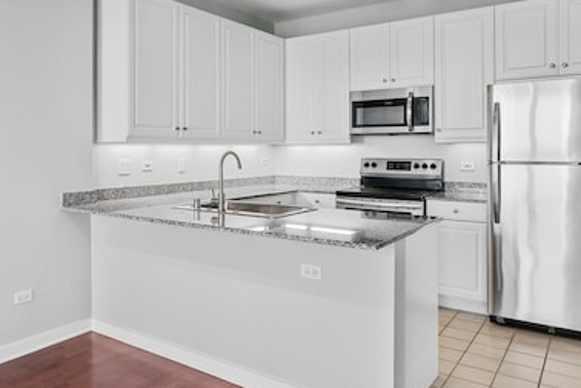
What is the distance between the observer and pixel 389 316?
2.43 m

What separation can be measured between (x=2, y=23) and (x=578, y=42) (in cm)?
391

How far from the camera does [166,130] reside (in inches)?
144

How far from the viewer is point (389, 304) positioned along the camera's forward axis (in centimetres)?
243

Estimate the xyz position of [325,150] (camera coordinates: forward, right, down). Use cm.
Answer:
(540, 34, -46)

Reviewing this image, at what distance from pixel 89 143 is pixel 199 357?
159 centimetres

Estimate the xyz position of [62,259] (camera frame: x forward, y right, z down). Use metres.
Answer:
(3.30, -1.53, 0.44)

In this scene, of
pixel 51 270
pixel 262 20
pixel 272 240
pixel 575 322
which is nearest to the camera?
pixel 272 240

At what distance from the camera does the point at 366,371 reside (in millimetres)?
2522

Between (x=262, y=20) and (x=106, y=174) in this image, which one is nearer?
(x=106, y=174)

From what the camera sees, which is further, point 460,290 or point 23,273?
point 460,290

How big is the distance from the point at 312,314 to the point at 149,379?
3.34ft

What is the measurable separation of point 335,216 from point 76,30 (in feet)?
6.91

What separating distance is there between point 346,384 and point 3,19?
276 cm

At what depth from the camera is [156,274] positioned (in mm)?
3189

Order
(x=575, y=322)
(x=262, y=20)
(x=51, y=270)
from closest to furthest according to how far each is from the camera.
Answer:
(x=51, y=270)
(x=575, y=322)
(x=262, y=20)

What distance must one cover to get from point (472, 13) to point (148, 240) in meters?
3.11

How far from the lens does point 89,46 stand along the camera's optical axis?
334cm

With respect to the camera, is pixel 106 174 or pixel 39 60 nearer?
pixel 39 60

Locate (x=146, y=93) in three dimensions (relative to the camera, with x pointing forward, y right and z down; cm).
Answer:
(348, -101, -71)

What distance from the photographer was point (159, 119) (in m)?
3.59

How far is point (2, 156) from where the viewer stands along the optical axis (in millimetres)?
2858

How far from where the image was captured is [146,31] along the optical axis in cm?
345
